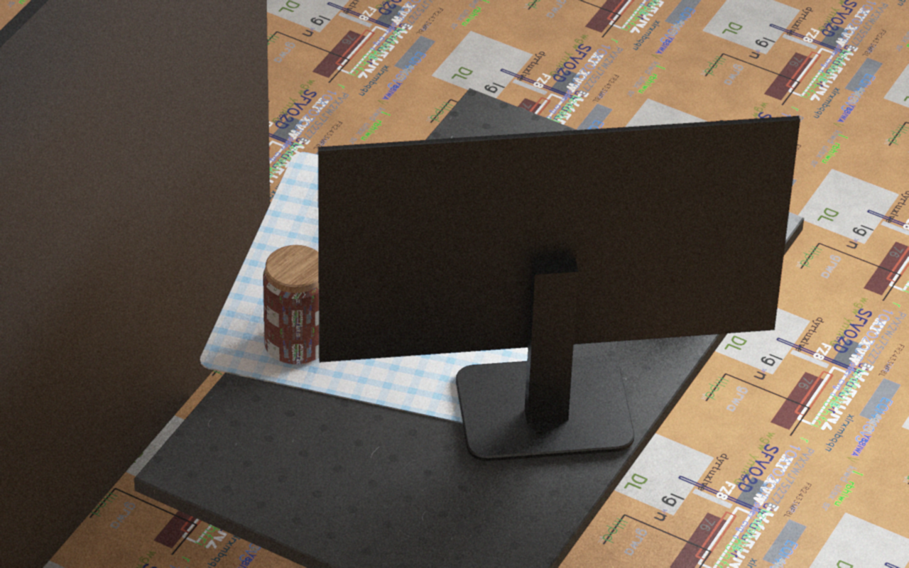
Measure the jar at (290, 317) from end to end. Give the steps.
Physical span ≈ 16.2 cm
Endpoints: (290, 245), (291, 363)
Span in the image = √((291 − 290)² + (363 − 245)²) = 118 px
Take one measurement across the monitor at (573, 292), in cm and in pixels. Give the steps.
Physical span ≈ 59.3 cm
Endpoints: (318, 309), (780, 279)
Span in the image = √((780 − 318)² + (309 − 279)²) = 463 px
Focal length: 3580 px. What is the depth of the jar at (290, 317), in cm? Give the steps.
Distance from the camera = focal length × physical span / span in the image = 3580 × 16.2 / 118 = 491.5 cm
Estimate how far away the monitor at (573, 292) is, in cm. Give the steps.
Distance from the camera = focal length × physical span / span in the image = 3580 × 59.3 / 463 = 458.5 cm
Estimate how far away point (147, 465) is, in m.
4.625
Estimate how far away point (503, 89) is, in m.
6.109
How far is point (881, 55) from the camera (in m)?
6.196
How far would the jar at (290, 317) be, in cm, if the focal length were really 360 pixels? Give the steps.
Distance from the camera = focal length × physical span / span in the image = 360 × 16.2 / 118 = 49.4 cm
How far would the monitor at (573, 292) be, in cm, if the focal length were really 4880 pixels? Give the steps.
Distance from the camera = focal length × physical span / span in the image = 4880 × 59.3 / 463 = 625.0 cm
